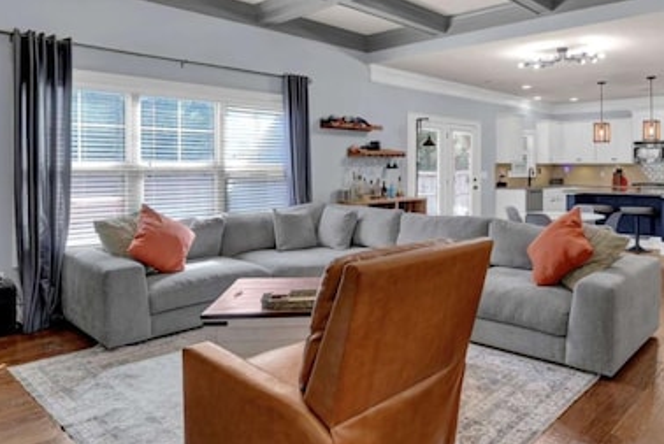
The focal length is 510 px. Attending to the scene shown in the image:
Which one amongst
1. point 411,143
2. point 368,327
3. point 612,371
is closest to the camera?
point 368,327

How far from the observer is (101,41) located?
4.62 m

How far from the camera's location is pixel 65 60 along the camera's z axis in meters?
4.37

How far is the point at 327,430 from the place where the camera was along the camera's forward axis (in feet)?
5.08

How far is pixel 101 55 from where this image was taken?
15.3 ft

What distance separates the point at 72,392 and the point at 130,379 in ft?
0.93

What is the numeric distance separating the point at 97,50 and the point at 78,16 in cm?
29

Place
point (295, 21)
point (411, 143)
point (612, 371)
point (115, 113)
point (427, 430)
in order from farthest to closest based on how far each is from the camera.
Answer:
point (411, 143), point (295, 21), point (115, 113), point (612, 371), point (427, 430)

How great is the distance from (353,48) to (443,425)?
534 centimetres

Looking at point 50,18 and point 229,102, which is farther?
point 229,102

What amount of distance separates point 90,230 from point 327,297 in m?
3.85

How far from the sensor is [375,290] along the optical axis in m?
1.42

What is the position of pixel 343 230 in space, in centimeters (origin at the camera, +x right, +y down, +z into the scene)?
(15, 8, 522)

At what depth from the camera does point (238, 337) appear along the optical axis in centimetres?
297

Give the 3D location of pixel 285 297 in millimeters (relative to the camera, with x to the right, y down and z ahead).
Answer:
(-234, 412, 2984)

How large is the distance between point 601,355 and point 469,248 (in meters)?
1.84

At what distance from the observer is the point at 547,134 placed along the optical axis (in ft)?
32.4

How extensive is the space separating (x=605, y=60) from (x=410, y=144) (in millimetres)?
2834

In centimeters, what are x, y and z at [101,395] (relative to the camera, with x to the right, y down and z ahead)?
(-122, 93, 314)

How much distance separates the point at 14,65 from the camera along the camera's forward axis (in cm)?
421

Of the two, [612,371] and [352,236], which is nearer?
[612,371]

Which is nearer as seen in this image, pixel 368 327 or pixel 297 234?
pixel 368 327

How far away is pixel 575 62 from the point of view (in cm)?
529
